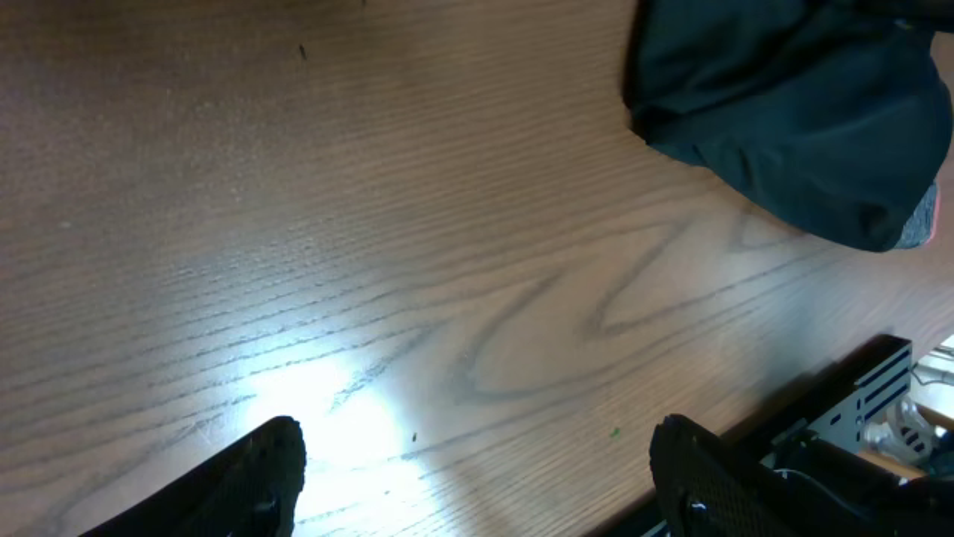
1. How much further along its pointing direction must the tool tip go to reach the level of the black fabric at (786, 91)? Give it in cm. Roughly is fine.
25
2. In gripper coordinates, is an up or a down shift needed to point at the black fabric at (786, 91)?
up
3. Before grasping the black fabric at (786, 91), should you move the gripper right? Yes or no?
yes
